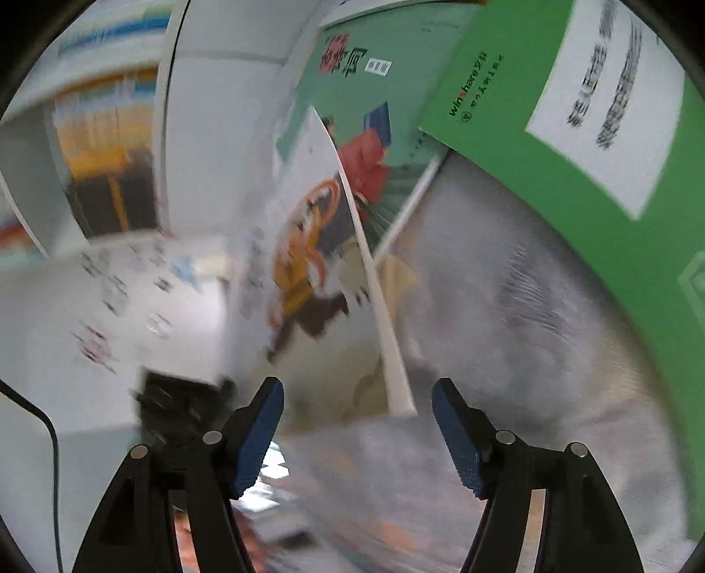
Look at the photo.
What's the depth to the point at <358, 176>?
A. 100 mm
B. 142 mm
B
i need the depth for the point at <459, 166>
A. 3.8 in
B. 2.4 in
A
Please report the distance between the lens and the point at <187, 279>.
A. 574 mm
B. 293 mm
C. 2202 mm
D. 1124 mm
A
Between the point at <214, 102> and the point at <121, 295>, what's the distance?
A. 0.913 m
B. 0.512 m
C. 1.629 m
C
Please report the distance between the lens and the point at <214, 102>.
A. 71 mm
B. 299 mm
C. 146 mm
B
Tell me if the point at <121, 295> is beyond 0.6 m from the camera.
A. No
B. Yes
B
